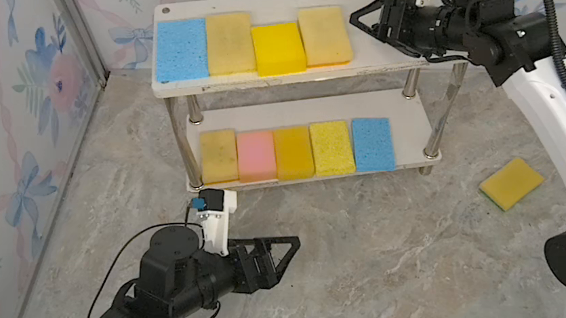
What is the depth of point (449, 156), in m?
1.08
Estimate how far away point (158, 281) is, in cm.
57.2
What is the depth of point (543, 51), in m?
0.56
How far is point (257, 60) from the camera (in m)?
0.73
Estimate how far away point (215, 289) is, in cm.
65.6
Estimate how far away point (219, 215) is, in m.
0.70
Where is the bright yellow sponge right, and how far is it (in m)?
(279, 47), 0.748 m
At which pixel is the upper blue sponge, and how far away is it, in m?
(372, 136), 1.015 m
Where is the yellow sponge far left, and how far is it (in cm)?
(294, 157), 97.0 cm
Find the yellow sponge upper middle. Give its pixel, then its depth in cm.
(219, 149), 98.5 cm
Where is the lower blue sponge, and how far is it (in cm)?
(182, 44), 76.6 cm
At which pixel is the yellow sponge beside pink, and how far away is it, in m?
(333, 154), 0.986 m
